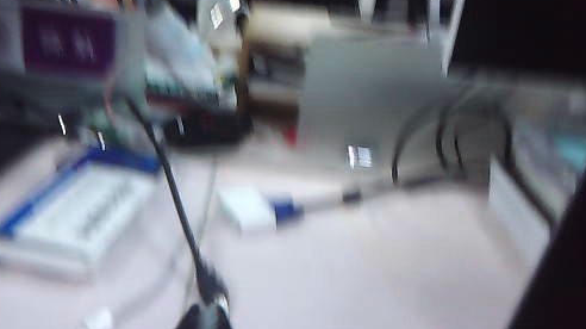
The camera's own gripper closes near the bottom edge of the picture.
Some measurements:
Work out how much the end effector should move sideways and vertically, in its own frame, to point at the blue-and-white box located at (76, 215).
Left 15.6 centimetres, then down 23.9 centimetres
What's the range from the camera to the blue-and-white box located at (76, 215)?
48.4 centimetres
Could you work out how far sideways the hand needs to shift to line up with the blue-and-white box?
Left 15.6 centimetres
